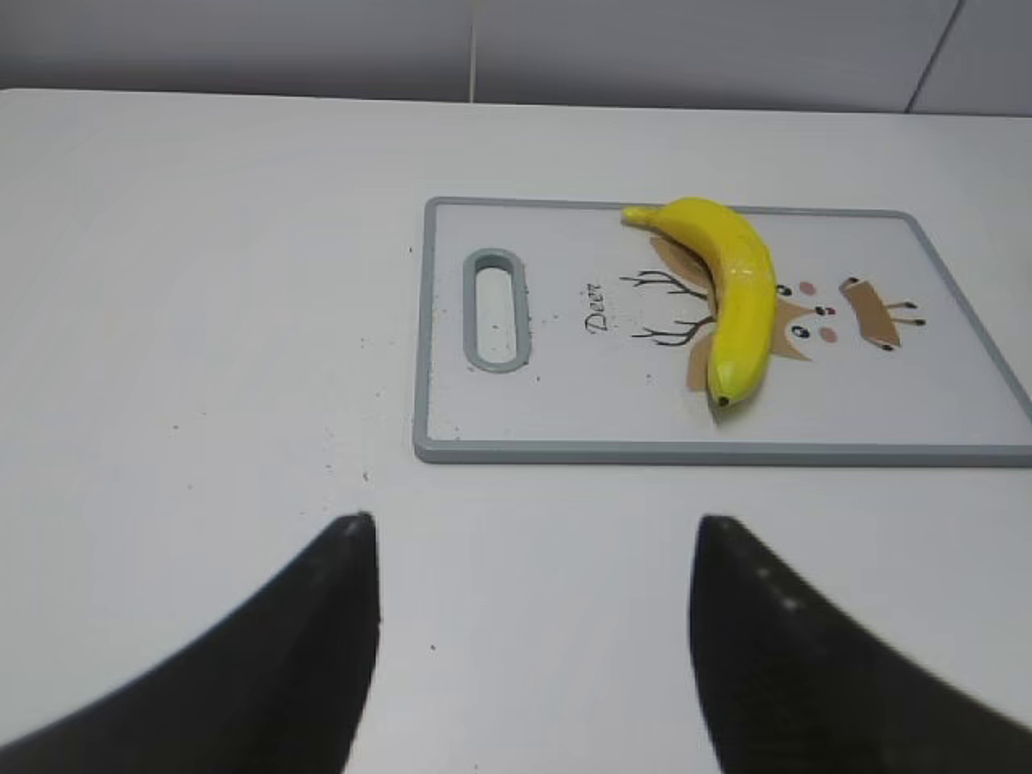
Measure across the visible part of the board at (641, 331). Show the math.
Real size ≈ 36.1 cm
Edge pixels: (419, 329), (990, 335)
Size in pixels = √((990 - 419)² + (335 - 329)²) = 571 px
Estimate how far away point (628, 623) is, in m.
0.37
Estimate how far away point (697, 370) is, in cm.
46.9
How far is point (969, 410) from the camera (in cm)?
46.5
